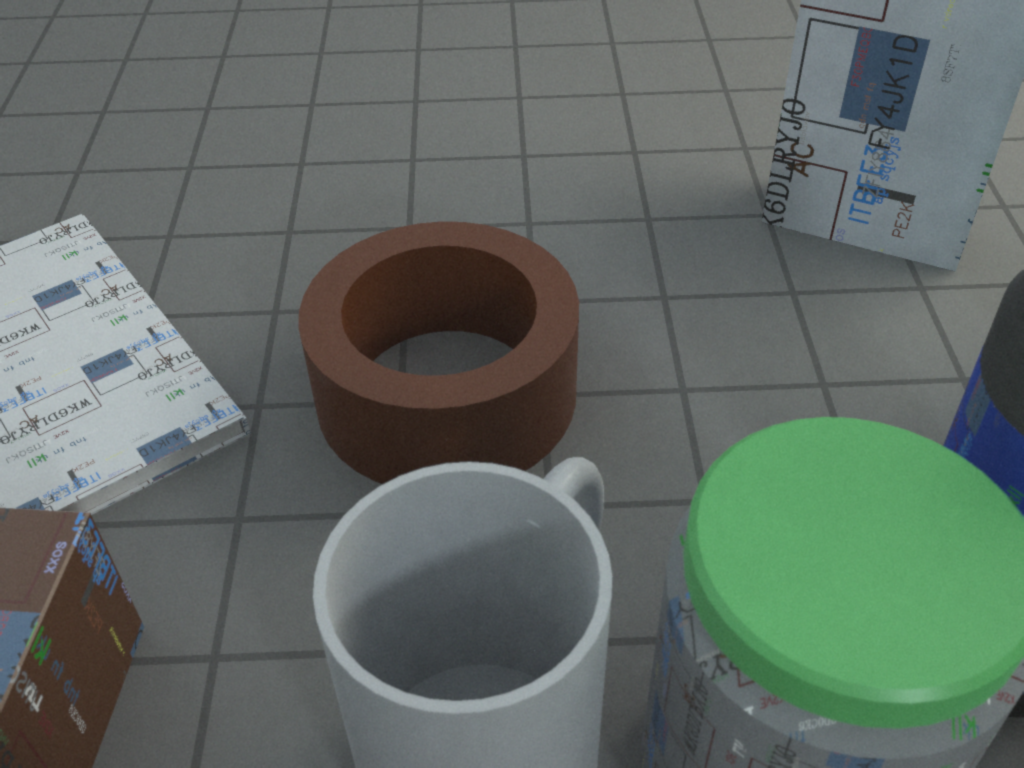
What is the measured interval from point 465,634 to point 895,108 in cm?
29.1

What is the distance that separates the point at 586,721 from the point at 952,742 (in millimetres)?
88

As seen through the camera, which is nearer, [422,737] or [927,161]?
[422,737]

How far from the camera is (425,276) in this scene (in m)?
0.460

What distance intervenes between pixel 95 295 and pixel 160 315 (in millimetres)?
35

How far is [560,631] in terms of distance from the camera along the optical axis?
1.071ft

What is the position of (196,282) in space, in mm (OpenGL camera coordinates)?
(-148, 48, -511)

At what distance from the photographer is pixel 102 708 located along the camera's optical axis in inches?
13.72

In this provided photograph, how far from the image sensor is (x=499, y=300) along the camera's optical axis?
0.461 m

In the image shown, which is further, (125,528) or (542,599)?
(125,528)

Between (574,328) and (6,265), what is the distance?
0.276 m

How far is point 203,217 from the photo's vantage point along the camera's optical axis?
546 millimetres

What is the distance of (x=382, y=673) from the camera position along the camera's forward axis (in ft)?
1.097

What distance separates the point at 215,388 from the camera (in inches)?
17.57

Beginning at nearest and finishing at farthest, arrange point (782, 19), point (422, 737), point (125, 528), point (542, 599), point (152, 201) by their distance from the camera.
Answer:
point (422, 737), point (542, 599), point (125, 528), point (152, 201), point (782, 19)

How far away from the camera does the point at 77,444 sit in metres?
0.426

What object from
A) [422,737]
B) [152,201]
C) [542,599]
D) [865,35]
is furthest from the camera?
[152,201]

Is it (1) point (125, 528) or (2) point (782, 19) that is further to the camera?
(2) point (782, 19)

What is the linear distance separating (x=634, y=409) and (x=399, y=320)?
0.108m

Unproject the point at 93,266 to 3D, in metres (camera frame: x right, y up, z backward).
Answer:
(-0.193, 0.054, -0.503)

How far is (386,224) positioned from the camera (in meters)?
0.539

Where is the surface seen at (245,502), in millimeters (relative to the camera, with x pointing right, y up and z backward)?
(-102, -45, -418)

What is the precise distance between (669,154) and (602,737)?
1.092 ft
